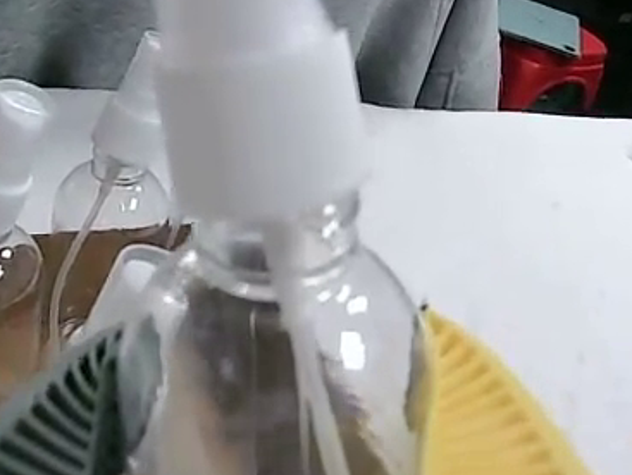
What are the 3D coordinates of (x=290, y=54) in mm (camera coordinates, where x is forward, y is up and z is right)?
(110, 26, -4)

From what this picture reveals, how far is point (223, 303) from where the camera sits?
128 millimetres

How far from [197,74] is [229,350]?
46mm

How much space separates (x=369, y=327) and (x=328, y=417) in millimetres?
16

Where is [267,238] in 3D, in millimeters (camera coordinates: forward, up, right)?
(121, 0, -8)

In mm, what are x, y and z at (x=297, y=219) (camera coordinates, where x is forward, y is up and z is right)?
(120, 3, -3)

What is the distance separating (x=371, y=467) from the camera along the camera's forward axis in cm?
13.4

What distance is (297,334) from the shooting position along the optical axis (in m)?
0.125

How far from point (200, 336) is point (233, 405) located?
1.2 centimetres

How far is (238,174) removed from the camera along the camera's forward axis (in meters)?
0.114

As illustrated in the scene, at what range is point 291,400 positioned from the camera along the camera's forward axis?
0.128 metres

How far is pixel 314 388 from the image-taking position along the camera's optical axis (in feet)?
0.419

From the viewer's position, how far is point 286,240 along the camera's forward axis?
122 mm

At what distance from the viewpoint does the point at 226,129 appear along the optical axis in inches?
4.41

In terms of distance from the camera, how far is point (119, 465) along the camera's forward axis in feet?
0.463

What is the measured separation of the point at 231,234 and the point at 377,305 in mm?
30

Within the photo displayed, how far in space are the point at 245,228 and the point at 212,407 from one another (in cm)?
3.3
